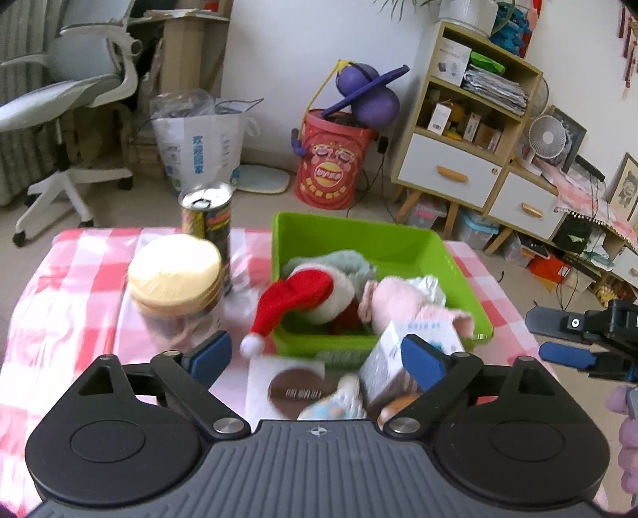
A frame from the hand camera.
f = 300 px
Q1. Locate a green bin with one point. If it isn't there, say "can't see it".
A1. (359, 235)

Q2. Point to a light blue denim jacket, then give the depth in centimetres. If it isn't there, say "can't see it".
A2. can't see it

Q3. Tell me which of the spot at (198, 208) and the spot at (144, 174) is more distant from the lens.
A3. spot at (144, 174)

